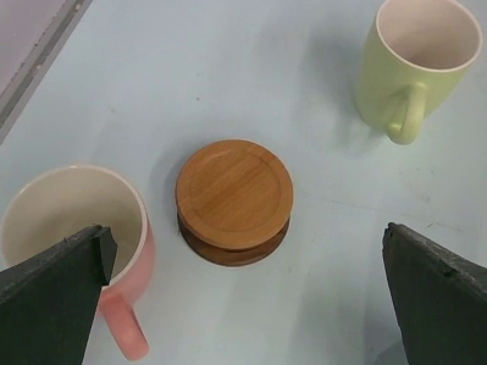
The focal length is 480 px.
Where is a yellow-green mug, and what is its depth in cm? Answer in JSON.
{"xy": [422, 44], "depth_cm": 40.2}
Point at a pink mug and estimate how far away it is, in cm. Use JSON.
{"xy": [72, 198], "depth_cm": 30.3}
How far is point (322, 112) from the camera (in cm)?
44.0
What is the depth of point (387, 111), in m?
0.393
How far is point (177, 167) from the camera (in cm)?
40.7
